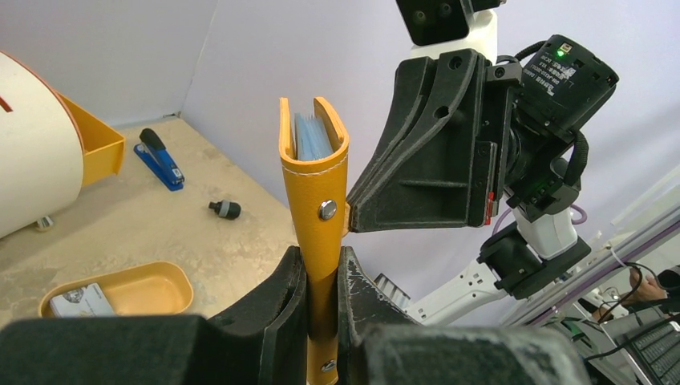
<question>Point 20,79 closer than point 463,167? Answer yes or no.</question>
<answer>no</answer>
<question>Is point 572,139 farther from the camera than point 212,72, or is it the other way around?</question>
<answer>point 212,72</answer>
<question>Does point 246,147 or point 152,249 sit farther from the camera?</question>
<answer>point 246,147</answer>
